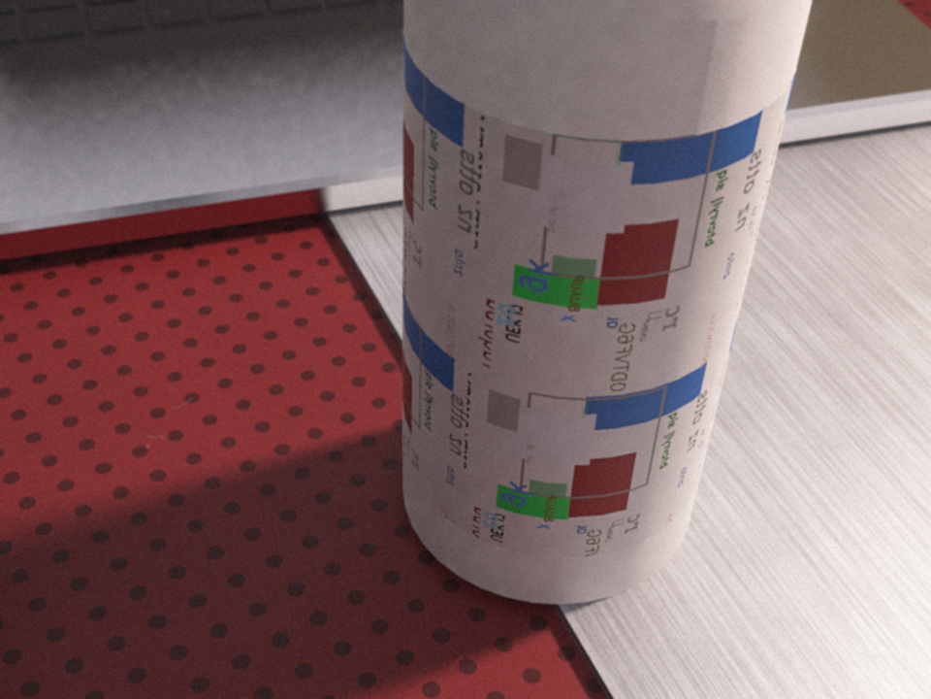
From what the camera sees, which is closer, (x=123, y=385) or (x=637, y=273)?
(x=637, y=273)

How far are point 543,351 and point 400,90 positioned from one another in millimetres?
187

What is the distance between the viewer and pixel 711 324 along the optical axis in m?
0.217

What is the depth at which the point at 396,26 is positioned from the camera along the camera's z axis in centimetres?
40.7

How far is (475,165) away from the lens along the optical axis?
19.3 cm

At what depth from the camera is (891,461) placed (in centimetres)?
28.8

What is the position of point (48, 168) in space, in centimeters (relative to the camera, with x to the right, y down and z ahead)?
(-11.2, -4.9, 34.2)

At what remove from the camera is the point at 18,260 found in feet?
1.100

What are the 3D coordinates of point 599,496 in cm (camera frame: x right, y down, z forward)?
(2.5, 2.7, 23.4)

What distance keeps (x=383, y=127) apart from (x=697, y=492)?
146 mm

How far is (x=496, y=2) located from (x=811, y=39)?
26.5 cm

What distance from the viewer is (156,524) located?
0.271 m

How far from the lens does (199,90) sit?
37.4 centimetres

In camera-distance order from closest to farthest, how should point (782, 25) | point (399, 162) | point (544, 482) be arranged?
point (782, 25), point (544, 482), point (399, 162)

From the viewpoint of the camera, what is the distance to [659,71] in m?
0.175

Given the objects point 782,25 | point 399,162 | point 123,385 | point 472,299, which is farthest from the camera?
point 399,162

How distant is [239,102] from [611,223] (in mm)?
205

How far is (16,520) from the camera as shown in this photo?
0.887 ft

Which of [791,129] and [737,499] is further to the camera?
[791,129]

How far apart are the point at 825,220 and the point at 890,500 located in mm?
104

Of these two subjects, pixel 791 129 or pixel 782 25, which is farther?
pixel 791 129

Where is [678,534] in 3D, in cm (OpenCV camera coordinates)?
(4.4, 3.8, 26.2)
